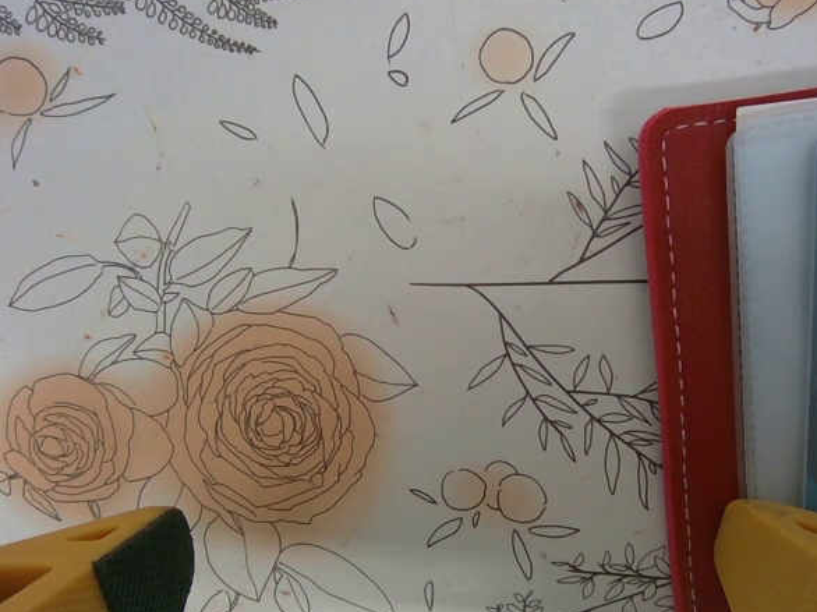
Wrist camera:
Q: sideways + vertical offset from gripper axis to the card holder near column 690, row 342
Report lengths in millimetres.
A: To center the card holder near column 690, row 342 on the tool axis, the gripper moves 39mm to the right and 31mm up.
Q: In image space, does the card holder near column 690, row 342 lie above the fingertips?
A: Yes.
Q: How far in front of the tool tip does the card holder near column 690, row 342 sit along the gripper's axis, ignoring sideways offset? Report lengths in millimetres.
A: 12mm forward.
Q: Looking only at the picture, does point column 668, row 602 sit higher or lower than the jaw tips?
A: In the picture, point column 668, row 602 appears lower than the jaw tips.
